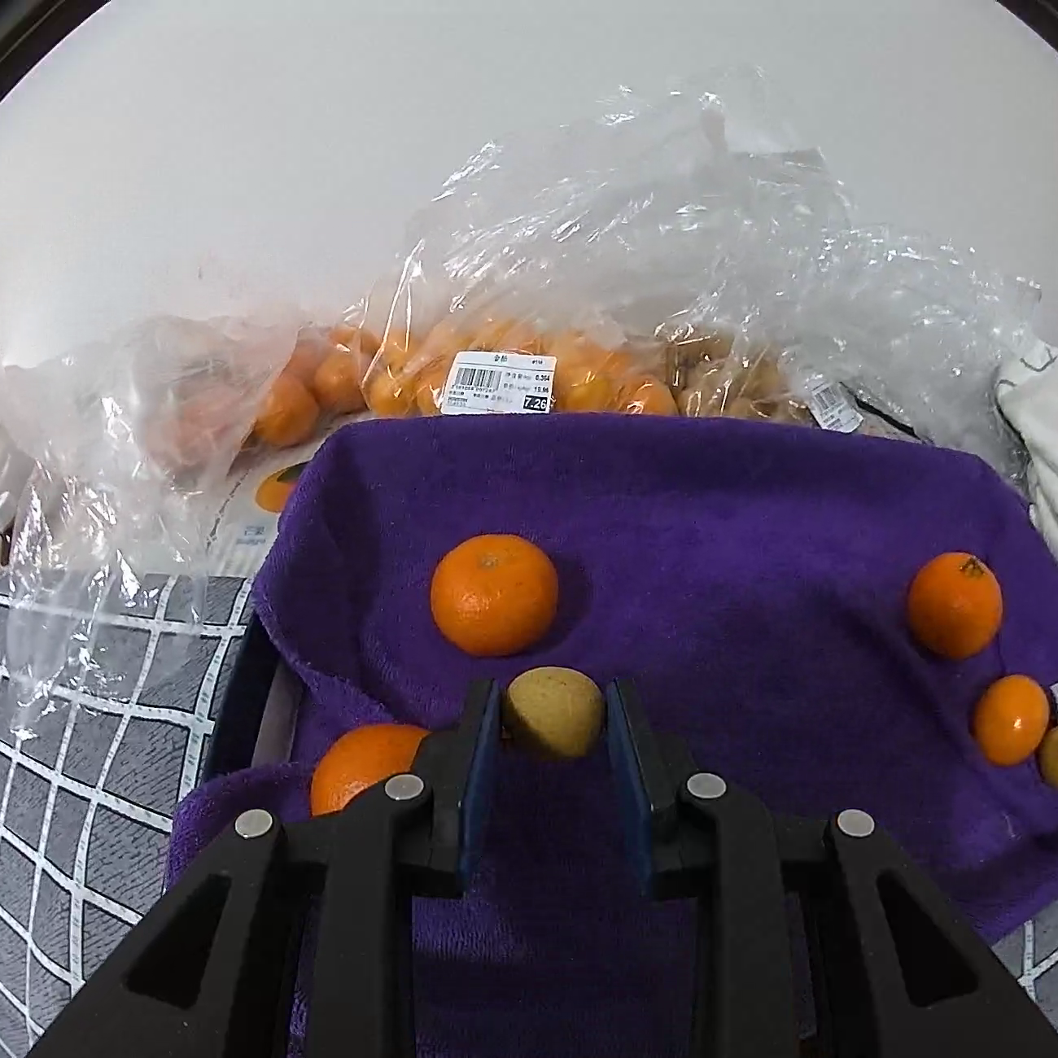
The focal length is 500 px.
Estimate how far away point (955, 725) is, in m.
0.13
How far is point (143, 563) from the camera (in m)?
0.17
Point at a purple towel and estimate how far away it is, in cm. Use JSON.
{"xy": [723, 552], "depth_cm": 19.0}
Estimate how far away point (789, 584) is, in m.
0.18
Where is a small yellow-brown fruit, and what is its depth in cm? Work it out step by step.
Position in the image: (552, 723)
Endpoints: (534, 747), (575, 670)
Size in pixels = √((575 − 534)² + (747 − 670)²) = 87 px
Physical size ≈ 2.2 cm
Distance from the camera = focal length × physical size ÷ size in pixels = 500 × 2.2 ÷ 87 = 12.6 cm
